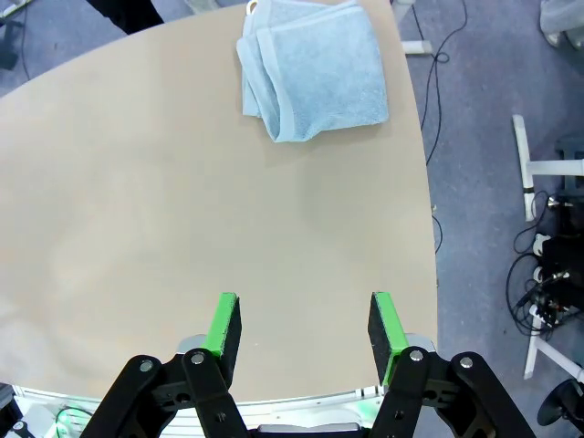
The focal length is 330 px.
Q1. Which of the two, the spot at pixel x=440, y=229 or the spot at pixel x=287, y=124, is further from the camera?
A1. My answer is the spot at pixel x=440, y=229.

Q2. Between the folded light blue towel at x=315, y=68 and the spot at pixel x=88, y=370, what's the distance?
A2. My estimate is 0.612 meters.

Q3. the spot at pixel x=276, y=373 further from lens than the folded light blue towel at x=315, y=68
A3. Yes.

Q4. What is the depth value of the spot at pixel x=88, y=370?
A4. Roughly 0.473 meters from the viewpoint.

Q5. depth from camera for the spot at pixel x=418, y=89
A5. That's 1.275 meters.

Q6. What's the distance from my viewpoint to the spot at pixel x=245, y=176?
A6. About 0.432 meters from the camera.

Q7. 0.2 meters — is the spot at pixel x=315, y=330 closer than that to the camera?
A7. No.

